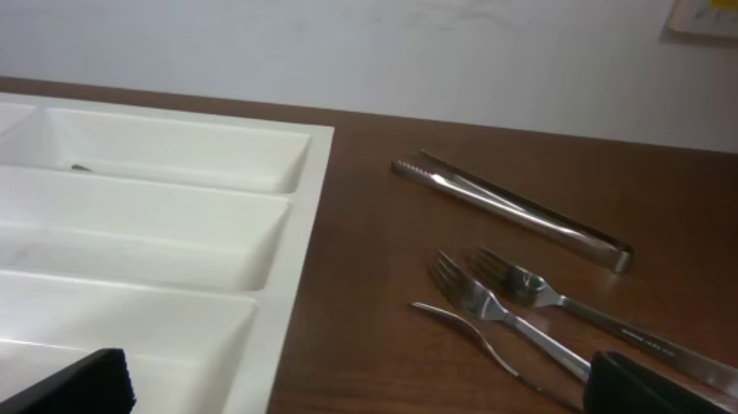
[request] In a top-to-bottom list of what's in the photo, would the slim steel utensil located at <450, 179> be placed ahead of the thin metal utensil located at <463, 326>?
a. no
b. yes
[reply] b. yes
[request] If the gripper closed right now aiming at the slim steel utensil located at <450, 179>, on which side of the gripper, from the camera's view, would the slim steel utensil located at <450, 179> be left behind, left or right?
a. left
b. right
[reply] b. right
